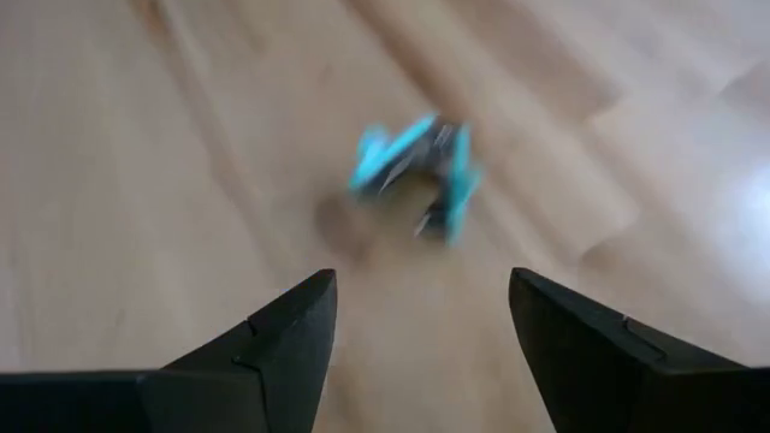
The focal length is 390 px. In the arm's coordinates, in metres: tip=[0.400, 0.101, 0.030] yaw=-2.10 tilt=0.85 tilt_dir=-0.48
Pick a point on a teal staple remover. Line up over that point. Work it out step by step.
Teal staple remover: at (414, 168)
Going straight down, the gripper lands at: (427, 319)
Error right in the picture ≈ -0.003 m
Error up in the picture ≈ 0.064 m
Picture right, in the arm's axes = (cos(yaw), sin(yaw)) = (cos(-2.10), sin(-2.10)) = (-0.505, -0.863)
Picture up, in the arm's axes = (-sin(yaw), cos(yaw)) = (0.863, -0.505)
Move = error right * picture right + error up * picture up = -0.003 * (-0.505, -0.863) + 0.064 * (0.863, -0.505) = (0.057, -0.030) m
Target = tip + move = (0.400, 0.101) + (0.057, -0.030) = (0.457, 0.071) m
Distance to move = sqrt(0.057^2 + (-0.030)^2) = 0.064 m
Lined up before the move (within 0.02 m)? 0.064 >= 0.02, so no
